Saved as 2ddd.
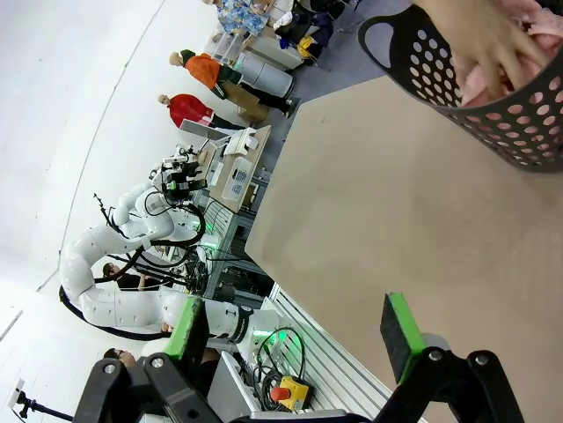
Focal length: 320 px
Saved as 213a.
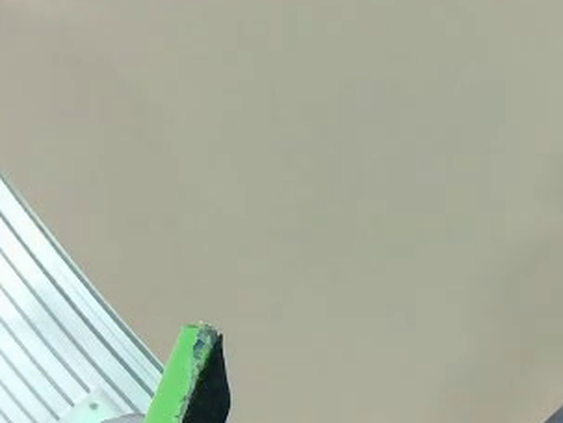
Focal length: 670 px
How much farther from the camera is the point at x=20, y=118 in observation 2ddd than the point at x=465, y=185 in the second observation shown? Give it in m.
2.28 m
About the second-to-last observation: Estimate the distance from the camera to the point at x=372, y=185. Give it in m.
approximately 0.64 m
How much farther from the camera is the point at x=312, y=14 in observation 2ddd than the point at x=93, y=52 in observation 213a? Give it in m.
2.43 m
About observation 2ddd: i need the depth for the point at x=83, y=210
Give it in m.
approximately 3.46 m
